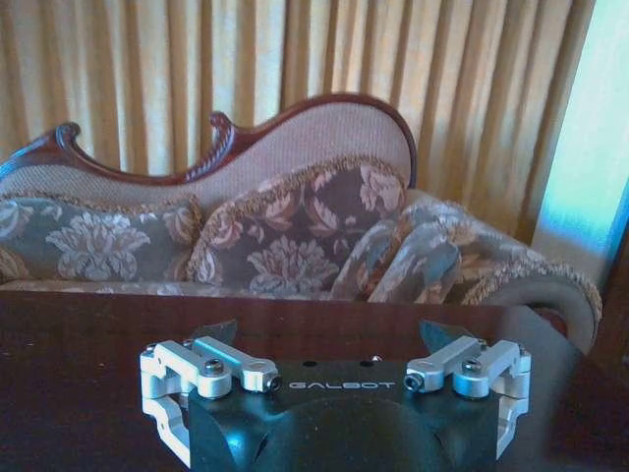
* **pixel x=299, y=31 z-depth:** 1.90 m
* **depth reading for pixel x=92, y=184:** 1.45 m
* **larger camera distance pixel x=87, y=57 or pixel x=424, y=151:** Pixel x=424, y=151
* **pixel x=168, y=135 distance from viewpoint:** 1.97 m
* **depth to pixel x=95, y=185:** 1.45 m
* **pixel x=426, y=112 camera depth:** 2.09 m
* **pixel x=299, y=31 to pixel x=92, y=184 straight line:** 1.22 m
